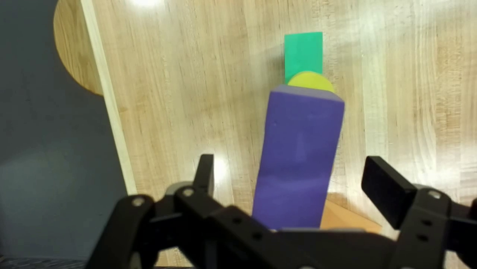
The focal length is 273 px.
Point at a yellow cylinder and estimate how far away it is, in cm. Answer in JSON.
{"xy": [310, 81], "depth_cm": 20.5}
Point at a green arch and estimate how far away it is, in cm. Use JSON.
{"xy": [304, 52], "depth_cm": 27.1}
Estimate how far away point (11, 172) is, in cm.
189.1
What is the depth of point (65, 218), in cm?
189.0
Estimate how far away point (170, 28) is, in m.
0.372
